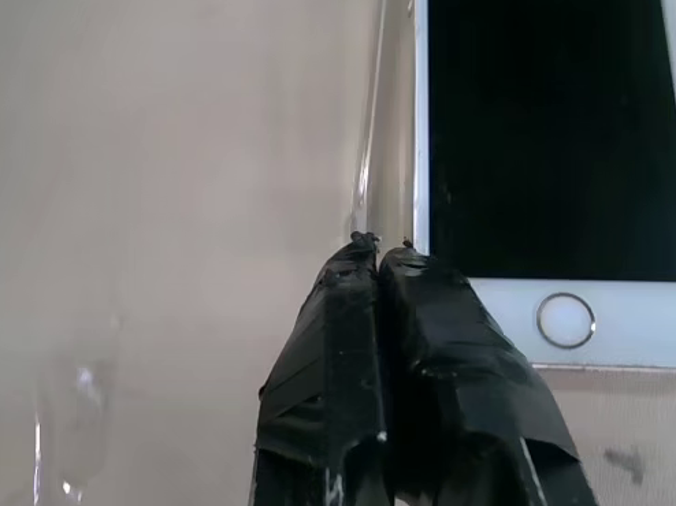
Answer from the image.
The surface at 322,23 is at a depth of 13.1 cm.
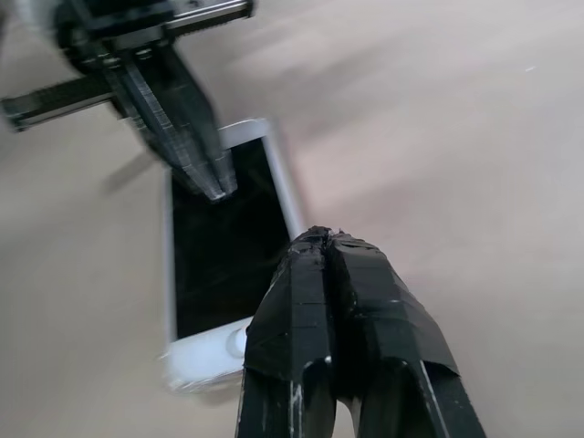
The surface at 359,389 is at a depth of 6.1 cm.
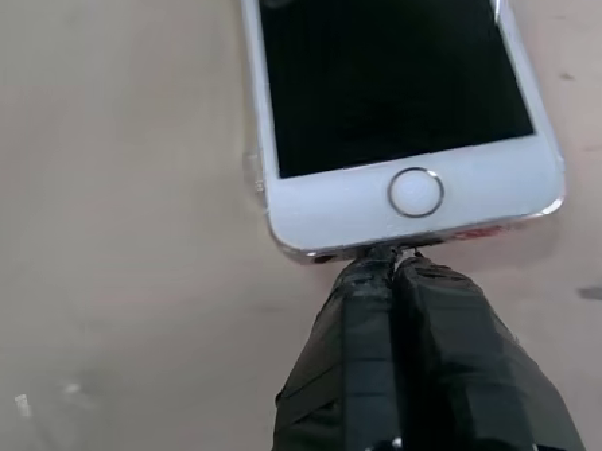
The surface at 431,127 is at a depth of 11.0 cm.
